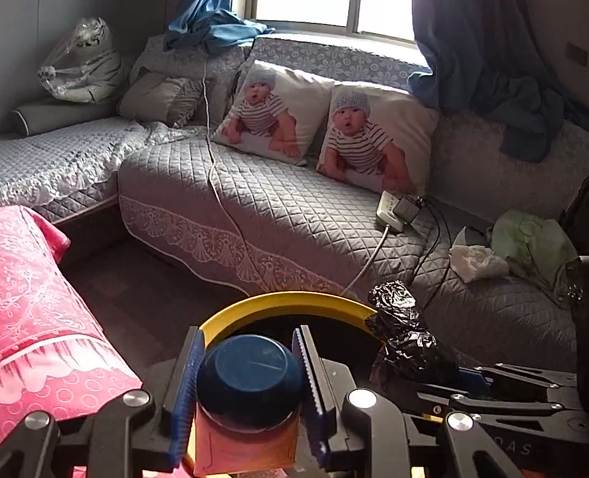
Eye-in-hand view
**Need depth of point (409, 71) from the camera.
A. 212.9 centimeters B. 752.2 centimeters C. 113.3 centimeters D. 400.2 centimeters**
C

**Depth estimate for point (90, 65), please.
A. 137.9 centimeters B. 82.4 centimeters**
A

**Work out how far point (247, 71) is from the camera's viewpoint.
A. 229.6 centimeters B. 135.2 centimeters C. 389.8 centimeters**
B

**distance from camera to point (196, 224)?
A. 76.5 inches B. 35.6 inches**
B

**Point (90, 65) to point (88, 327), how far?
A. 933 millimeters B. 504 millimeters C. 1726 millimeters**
C

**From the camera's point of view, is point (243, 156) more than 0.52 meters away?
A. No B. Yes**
B

